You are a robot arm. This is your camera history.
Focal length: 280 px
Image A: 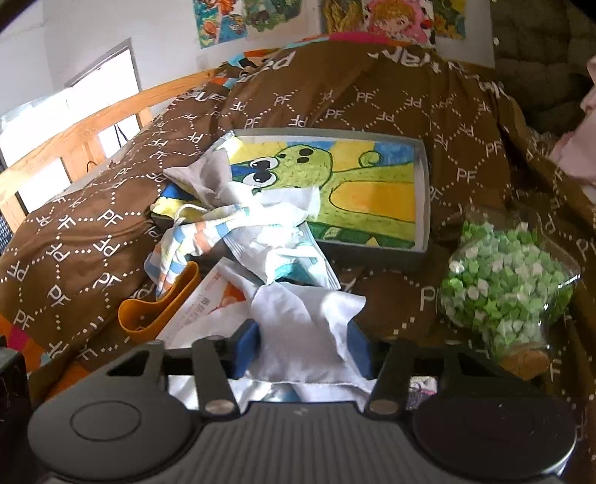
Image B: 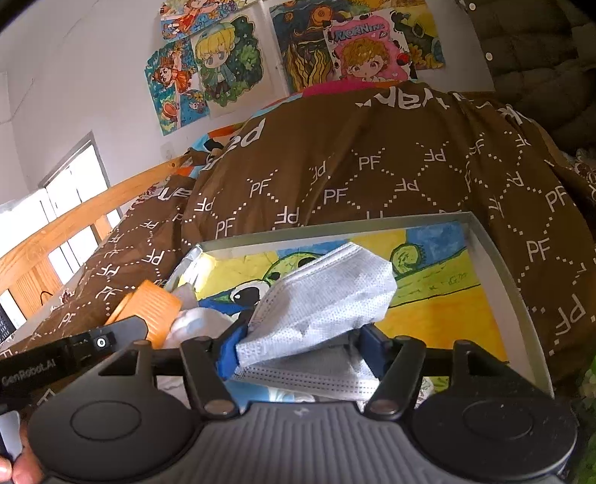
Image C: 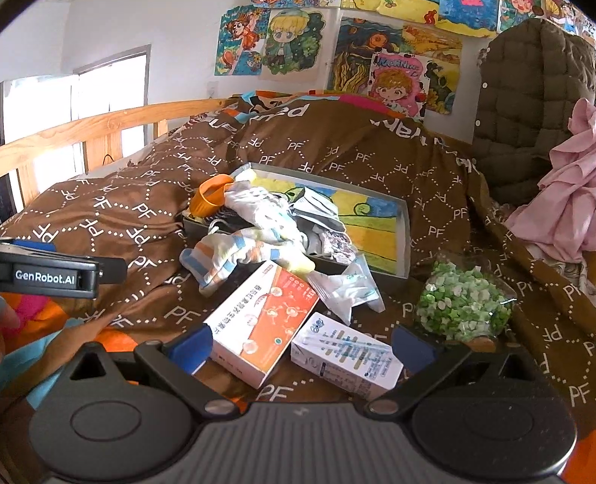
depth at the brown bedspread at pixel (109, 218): 13 in
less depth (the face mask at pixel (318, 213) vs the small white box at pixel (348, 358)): the small white box
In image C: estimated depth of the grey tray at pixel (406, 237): 18 in
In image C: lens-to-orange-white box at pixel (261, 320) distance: 11 in
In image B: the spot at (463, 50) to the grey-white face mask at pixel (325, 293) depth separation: 21 in
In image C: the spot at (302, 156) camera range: 26 in
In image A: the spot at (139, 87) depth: 49 in
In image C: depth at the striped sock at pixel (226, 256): 13 in
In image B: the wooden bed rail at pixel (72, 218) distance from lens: 19 in
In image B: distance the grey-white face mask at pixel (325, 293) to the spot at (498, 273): 7 in
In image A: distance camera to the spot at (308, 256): 9 in
